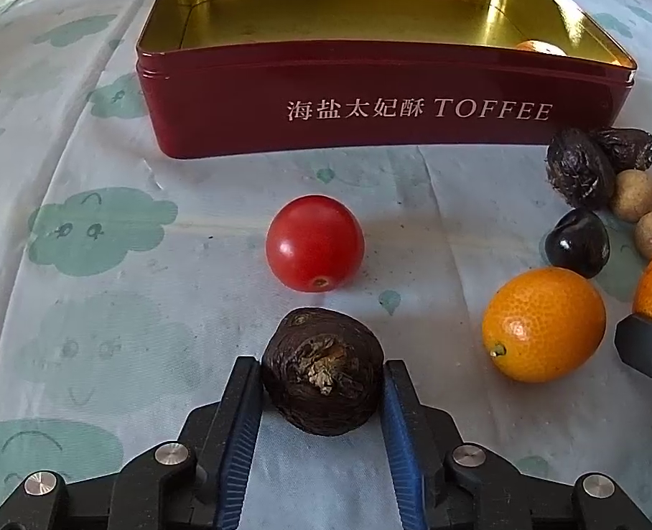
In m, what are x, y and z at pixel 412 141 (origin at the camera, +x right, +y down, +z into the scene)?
(0.038, -0.054, 0.187)

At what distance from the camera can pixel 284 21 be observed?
0.254 meters

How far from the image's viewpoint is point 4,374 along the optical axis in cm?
12.2

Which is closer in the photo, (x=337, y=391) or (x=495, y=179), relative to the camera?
(x=337, y=391)

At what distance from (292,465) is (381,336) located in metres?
0.049

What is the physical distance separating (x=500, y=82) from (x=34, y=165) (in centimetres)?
21.8

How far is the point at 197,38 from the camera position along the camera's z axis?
0.241m

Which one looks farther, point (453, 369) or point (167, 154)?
point (167, 154)

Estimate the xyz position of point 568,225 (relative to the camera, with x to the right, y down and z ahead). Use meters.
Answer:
(0.088, -0.014, 0.144)

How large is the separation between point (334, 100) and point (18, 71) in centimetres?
23.9

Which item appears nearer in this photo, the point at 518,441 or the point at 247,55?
the point at 518,441

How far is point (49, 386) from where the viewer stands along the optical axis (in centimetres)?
12.2

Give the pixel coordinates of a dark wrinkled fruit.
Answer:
(321,372)

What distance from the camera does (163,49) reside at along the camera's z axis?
18.8cm

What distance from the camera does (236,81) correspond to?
0.496 feet

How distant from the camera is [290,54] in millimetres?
145

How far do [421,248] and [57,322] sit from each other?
135 millimetres

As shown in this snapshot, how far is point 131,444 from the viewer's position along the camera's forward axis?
0.378 ft
